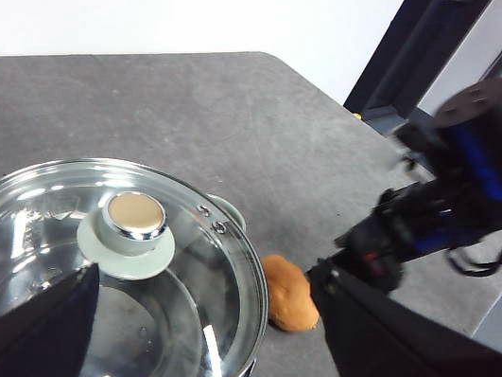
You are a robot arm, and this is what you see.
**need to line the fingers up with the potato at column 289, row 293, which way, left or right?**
For alignment with the potato at column 289, row 293, the direction of travel is right.

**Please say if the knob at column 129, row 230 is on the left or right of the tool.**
To center on the knob at column 129, row 230, the arm must translate left.

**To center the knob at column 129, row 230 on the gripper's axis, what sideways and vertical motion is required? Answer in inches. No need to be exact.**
The in-plane displacement from the gripper axis to the knob at column 129, row 230 amounts to 2 inches left and 2 inches down.

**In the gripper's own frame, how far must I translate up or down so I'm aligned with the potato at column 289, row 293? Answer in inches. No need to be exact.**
The up/down move of the end effector in its own frame that lines it up with the potato at column 289, row 293 is 8 inches down.

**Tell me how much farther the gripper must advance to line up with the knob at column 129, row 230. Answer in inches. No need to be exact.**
Measured along the approach axis, the fingertips are short of the knob at column 129, row 230 by 6 inches.

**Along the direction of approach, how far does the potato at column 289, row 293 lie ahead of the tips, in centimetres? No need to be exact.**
To be level with the potato at column 289, row 293, the gripper must still advance 30 centimetres.

